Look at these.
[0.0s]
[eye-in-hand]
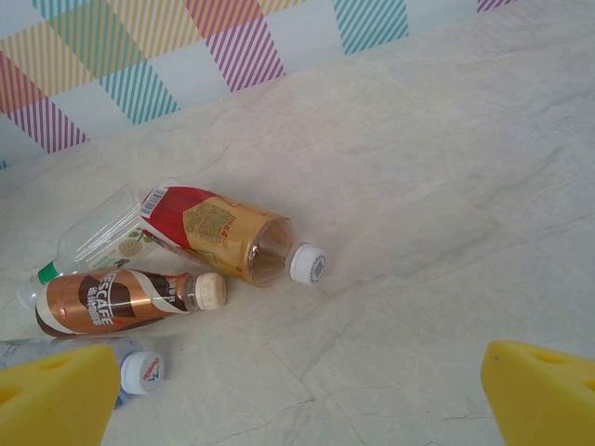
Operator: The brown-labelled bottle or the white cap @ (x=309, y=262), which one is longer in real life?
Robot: the brown-labelled bottle
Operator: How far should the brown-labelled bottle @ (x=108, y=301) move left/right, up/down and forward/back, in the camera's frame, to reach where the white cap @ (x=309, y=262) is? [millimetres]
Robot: right 169 millimeters, up 36 millimeters, back 29 millimeters
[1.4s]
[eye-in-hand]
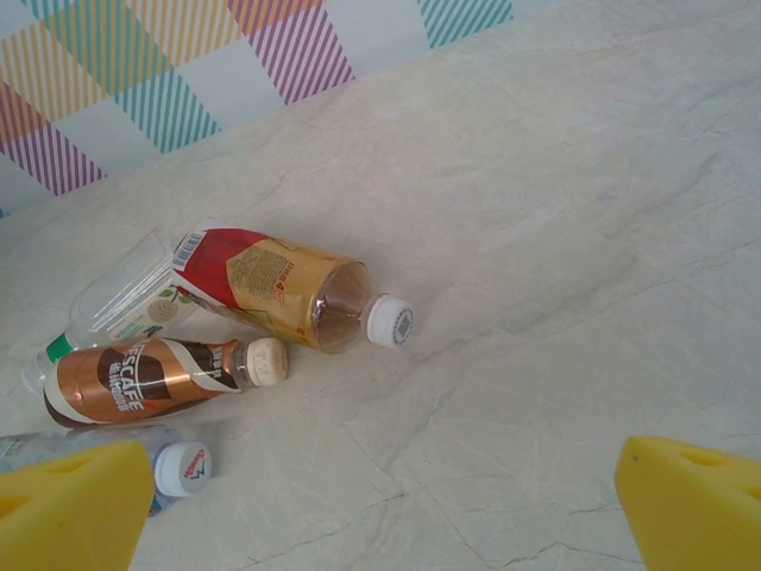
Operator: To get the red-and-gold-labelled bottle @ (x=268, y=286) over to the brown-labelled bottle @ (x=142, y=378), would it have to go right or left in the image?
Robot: left
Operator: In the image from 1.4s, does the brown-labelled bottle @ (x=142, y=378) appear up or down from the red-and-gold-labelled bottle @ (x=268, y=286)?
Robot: down
